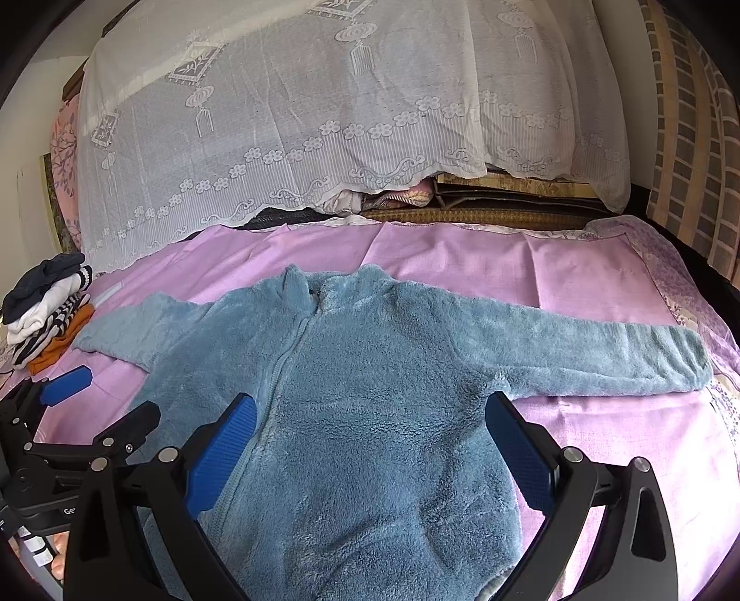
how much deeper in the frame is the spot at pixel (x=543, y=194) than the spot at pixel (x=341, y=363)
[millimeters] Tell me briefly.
That's about 285mm.
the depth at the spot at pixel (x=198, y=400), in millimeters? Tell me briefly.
I'd estimate 211mm.
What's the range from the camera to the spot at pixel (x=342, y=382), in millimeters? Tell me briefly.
Estimated at 226mm.
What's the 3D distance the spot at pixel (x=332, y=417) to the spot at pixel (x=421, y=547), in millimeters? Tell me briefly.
Best guess: 111mm.
